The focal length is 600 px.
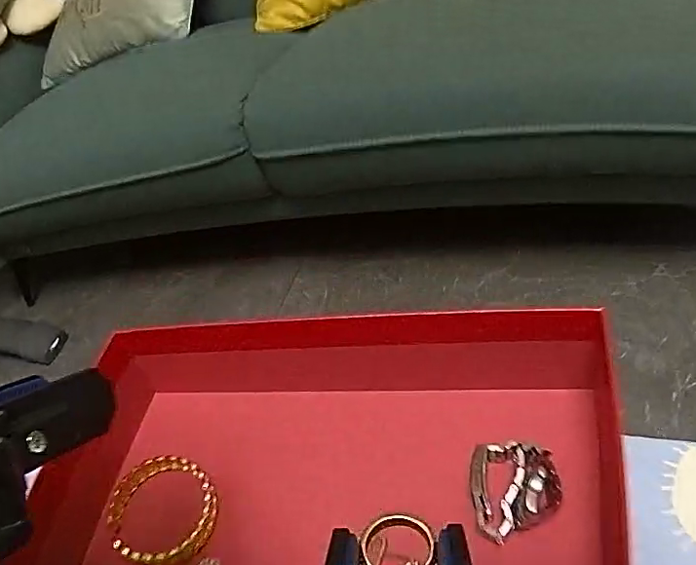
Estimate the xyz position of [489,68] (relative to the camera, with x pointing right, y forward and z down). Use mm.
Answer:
(157, 653, -253)

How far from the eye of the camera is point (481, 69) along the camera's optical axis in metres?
0.656

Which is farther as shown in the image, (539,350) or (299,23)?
(299,23)

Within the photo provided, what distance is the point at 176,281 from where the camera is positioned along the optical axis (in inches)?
45.46

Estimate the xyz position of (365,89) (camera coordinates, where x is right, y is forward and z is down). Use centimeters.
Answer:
(1.7, 70.3, -23.6)

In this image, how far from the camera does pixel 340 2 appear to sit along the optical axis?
93.2cm

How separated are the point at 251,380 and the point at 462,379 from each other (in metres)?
0.105

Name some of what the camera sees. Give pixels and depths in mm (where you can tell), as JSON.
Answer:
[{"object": "silver watch", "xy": [514, 487], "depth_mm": 210}, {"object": "gold bracelet", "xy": [163, 508]}, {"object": "gold hoop earring", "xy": [395, 541]}]

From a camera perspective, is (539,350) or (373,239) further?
(373,239)

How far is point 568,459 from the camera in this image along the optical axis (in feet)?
0.742

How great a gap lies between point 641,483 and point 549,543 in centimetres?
4.6

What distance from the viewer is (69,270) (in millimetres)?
1343

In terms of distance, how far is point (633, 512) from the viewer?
7.87 inches

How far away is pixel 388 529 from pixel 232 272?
93.4 cm

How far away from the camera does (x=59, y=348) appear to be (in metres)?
1.098

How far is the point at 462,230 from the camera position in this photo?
1028 millimetres

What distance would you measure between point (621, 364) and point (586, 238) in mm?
281

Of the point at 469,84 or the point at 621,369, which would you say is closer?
the point at 469,84
